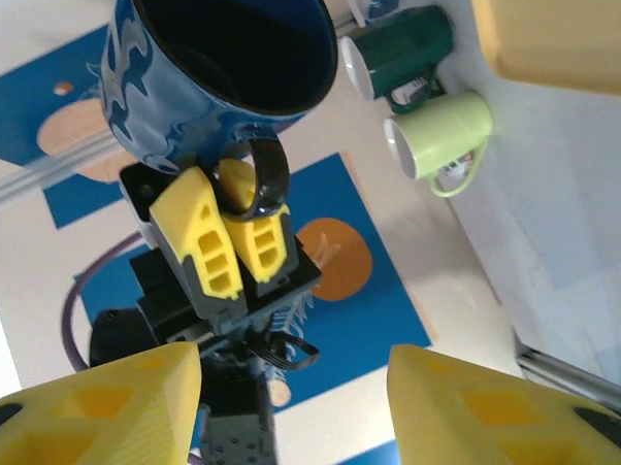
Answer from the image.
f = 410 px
If the handle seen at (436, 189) and the blue mug traded places in a tray, with the handle moving to where the blue mug is, which way in the image would the handle move, left or right?
Answer: Left
If this photo were printed on thin paper and held up to a light, would the handle look to the right or left of the blue mug when seen from the back?
Answer: Left
Scanning the photo from top to bottom, which of the handle or the blue mug would you reach first?
Answer: The blue mug
